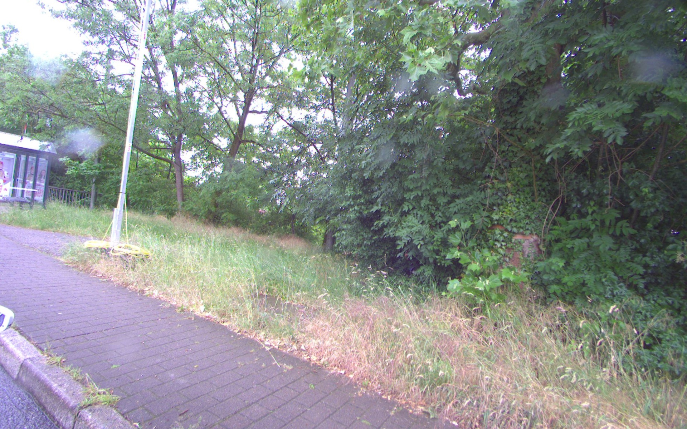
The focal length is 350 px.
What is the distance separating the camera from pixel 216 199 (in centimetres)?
1588

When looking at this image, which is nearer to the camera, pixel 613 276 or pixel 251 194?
pixel 613 276

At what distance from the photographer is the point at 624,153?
3.82m

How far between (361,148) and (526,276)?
2.86 m

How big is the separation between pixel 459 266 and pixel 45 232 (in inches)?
440

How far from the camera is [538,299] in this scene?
4.00m

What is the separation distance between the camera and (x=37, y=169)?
13464mm

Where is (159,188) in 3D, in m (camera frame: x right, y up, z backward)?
(-9.30, 1.72, -17.64)

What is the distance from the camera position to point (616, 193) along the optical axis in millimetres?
3531

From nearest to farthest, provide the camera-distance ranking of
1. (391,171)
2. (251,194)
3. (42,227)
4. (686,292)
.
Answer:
(686,292), (391,171), (42,227), (251,194)

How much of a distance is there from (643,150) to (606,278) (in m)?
1.24

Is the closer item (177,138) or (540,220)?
(540,220)

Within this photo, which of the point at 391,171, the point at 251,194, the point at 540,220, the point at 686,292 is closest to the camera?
the point at 686,292

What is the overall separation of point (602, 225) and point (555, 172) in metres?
0.76

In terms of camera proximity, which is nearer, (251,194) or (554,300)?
(554,300)

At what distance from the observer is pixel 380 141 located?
14.7 feet

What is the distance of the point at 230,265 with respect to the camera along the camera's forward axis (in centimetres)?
657

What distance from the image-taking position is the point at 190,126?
1221 cm

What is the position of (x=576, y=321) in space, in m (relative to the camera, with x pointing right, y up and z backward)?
(2.43, -0.98, -3.70)

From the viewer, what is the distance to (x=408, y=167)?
4411 mm

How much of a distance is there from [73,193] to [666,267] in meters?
24.9

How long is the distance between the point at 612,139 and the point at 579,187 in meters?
0.82

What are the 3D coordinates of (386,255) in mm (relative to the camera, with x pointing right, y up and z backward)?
(742, -535, -6377)
